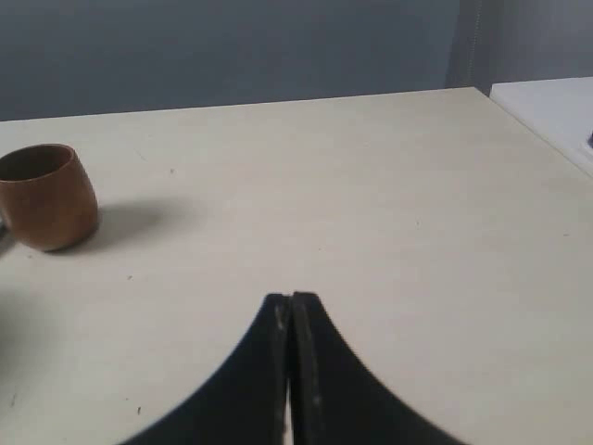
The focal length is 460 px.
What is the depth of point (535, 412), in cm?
27.3
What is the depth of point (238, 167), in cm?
52.2
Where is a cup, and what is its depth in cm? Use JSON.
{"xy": [44, 197], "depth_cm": 36.5}
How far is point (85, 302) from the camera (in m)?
0.356
